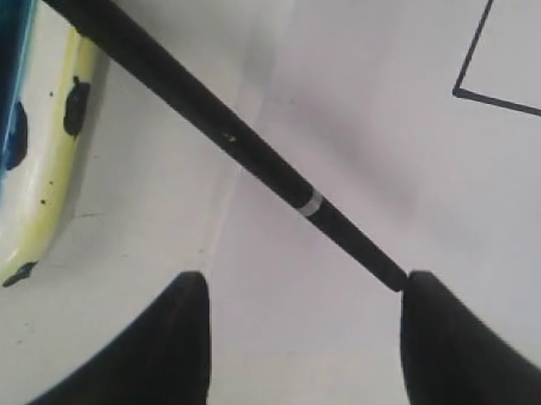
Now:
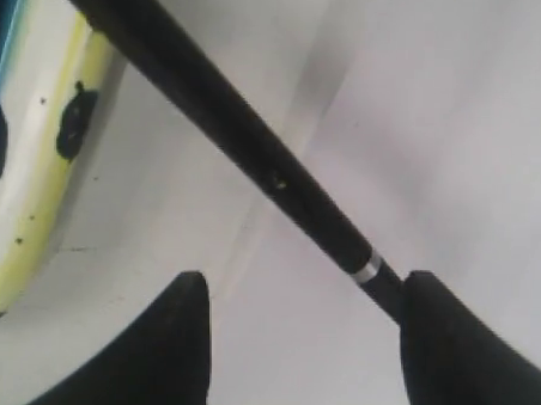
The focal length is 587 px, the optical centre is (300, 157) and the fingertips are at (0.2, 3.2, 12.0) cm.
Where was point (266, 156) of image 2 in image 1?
[219, 120]
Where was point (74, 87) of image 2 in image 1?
[72, 81]
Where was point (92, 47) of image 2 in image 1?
[83, 49]
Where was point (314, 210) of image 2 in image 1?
[260, 158]
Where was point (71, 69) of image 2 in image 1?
[69, 68]
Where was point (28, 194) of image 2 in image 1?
[46, 166]
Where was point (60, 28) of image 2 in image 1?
[59, 38]
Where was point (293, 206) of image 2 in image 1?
[244, 156]
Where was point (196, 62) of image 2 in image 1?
[162, 58]
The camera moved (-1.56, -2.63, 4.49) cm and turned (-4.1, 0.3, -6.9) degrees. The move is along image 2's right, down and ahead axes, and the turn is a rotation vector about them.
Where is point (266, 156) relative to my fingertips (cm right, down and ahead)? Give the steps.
Match in image 1: (219, 120)
Lens distortion: small
Corrected for the turn = (219, 120) rotated by (4.1, -0.3, 6.9) degrees = (223, 68)
Parallax in y = 68 − 156 = -88 px
Pixels from centre = 68 − 157 = -89 px
Depth = (focal length × move down − pixels from centre × move ahead) ÷ parallax = (587 × (-2.63) − (-89) × 4.49) ÷ (-88) = (-1543.81 − (-399.61)) ÷ (-88) = -1144.2 ÷ (-88) = 13.0 cm
Right of the camera = (x − centre x) × depth ÷ focal length = (266 − 300) × 13.0 ÷ 587 = -0.8 cm
Down from the camera = (y − centre y) × depth ÷ focal length = (156 − 157) × 13.0 ÷ 587 = 0.0 cm
From the fingertips = (right, down, depth) − fingertips = (-0.8, 0.0, 13.0) − (0.2, 3.2, 12.0) = (-1.0, -3.2, 1.0) cm
Between the fingers? no
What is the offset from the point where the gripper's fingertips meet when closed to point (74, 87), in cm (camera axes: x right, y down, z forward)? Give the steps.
Match in image 1: (72, 81)
Lens distortion: small
Corrected for the turn = (72, 81) rotated by (4.1, -0.3, 6.9) degrees = (79, 10)
Parallax in y = 10 − 87 = -77 px
Pixels from centre = 10 − 157 = -147 px
Depth = (focal length × move down − pixels from centre × move ahead) ÷ parallax = (587 × (-2.63) − (-147) × 4.49) ÷ (-77) = (-1543.81 − (-660.03)) ÷ (-77) = -883.78 ÷ (-77) = 11.5 cm
Right of the camera = (x − centre x) × depth ÷ focal length = (74 − 300) × 11.5 ÷ 587 = -4.4 cm
Down from the camera = (y − centre y) × depth ÷ focal length = (87 − 157) × 11.5 ÷ 587 = -1.4 cm
From the fingertips = (right, down, depth) − fingertips = (-4.4, -1.4, 11.5) − (0.2, 3.2, 12.0) = (-4.6, -4.6, -0.5) cm
Between the fingers? no
